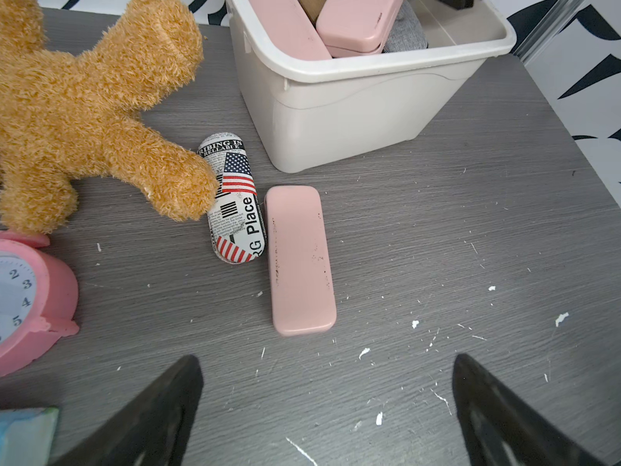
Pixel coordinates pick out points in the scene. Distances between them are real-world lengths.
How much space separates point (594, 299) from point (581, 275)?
0.120ft

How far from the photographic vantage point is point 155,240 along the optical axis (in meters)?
0.301

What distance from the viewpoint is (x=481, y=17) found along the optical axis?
1.030 ft

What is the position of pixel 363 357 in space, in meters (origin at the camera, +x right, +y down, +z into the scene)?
(0.060, 0.132, 0.297)

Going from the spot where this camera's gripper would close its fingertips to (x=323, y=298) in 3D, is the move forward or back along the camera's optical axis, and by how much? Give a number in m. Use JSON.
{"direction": "forward", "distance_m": 0.182}

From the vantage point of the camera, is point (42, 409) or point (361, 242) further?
point (361, 242)

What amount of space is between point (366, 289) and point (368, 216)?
0.099m

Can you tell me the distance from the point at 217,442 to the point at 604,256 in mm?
640

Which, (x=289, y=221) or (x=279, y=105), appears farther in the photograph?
(x=289, y=221)

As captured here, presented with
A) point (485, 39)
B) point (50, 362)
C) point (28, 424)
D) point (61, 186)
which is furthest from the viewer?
point (485, 39)

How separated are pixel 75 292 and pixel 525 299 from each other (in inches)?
21.74

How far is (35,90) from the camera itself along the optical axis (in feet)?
0.791

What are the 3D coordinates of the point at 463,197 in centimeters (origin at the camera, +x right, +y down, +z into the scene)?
(25.2, -5.5, 41.9)

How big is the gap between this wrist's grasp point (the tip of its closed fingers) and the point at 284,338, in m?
0.202

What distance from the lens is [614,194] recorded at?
1.805 ft

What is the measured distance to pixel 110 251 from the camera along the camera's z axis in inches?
11.36

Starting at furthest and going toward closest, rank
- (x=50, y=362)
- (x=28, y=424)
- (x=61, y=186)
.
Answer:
(x=61, y=186) > (x=50, y=362) > (x=28, y=424)

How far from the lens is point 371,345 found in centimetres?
30.3

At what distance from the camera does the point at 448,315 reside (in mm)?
336

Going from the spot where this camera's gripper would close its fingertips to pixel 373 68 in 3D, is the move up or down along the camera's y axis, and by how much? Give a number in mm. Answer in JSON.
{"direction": "up", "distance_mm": 181}

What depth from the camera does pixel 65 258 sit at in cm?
27.8

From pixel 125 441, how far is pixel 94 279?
275 millimetres

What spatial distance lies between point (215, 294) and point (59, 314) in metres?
0.130

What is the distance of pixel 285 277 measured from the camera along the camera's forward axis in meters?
0.279

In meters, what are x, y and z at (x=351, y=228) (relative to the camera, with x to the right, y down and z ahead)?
(0.057, -0.006, 0.355)

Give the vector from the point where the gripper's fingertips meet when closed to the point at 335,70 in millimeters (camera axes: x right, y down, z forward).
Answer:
(17, -170, 108)
